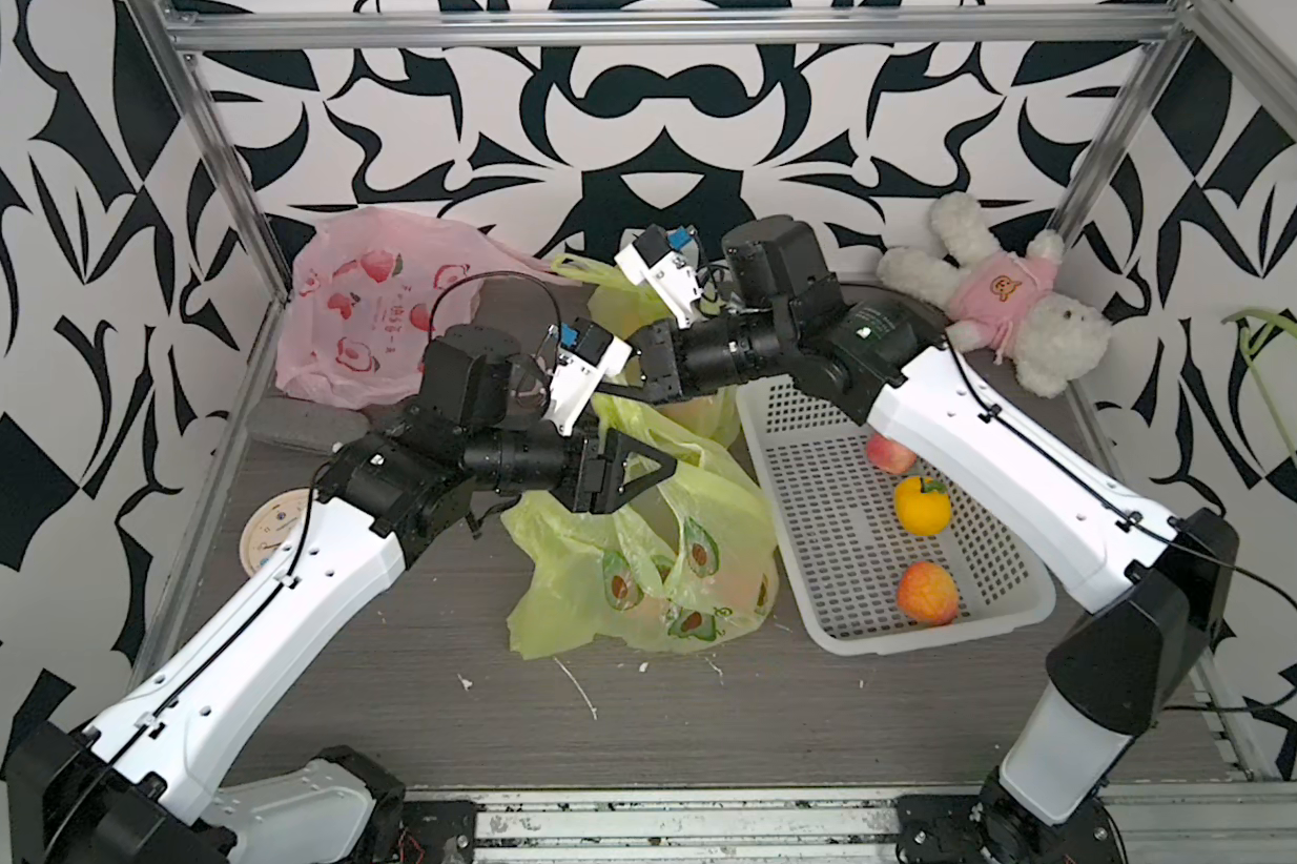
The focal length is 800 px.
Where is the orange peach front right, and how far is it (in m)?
(927, 594), 0.849 m
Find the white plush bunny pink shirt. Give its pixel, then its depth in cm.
(1010, 304), 109.6 cm
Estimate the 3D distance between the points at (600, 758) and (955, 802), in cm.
34.7
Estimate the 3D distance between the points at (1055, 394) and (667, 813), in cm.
73.2
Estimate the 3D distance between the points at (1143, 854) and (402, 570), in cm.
73.7
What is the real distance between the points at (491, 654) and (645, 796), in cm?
21.4
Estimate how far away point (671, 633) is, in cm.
77.6
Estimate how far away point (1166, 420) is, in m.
0.994
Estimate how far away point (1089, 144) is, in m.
1.090
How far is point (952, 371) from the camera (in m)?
0.527
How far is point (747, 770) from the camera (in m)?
0.801
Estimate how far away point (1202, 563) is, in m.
0.474
